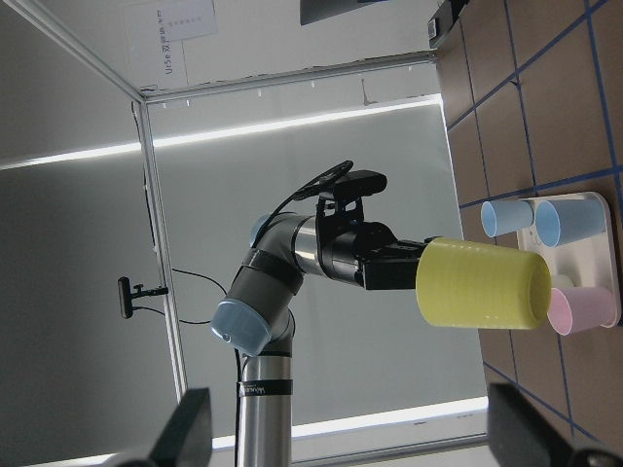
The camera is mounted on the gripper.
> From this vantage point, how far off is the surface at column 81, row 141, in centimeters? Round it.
254 cm
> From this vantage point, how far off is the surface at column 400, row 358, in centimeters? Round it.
243 cm
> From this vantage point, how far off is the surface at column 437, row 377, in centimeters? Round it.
243 cm
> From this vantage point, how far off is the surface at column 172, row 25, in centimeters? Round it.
262 cm
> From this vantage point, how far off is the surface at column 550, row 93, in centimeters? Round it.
80 cm
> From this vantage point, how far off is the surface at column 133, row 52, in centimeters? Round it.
263 cm
